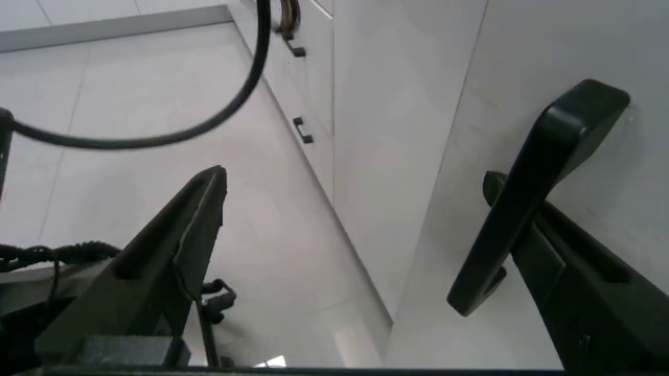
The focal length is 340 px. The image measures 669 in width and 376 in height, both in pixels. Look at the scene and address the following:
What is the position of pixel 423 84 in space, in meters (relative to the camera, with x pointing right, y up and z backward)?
(0.091, 0.101, -0.339)

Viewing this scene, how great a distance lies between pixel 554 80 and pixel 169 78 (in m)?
1.648

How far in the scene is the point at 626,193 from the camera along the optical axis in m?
0.179

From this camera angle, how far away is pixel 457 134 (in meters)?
0.302

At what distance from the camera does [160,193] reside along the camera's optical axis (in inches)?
40.36

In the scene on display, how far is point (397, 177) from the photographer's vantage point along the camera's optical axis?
0.430 m

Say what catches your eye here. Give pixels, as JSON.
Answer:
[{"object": "black door handle", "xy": [533, 188]}]

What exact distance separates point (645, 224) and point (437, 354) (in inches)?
11.71

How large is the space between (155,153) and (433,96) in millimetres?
1085

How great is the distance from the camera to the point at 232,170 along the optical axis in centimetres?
109.6

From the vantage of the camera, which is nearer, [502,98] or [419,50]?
[502,98]

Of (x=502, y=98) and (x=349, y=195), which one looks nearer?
(x=502, y=98)

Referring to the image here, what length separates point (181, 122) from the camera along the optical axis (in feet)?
4.238

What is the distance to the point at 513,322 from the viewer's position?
27.3cm

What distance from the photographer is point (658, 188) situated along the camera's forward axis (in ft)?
0.544

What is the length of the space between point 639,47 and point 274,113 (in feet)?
4.163

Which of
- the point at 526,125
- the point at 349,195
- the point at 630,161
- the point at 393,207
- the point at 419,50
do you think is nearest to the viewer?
the point at 630,161

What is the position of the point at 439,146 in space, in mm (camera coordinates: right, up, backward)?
(104, 38, -332)
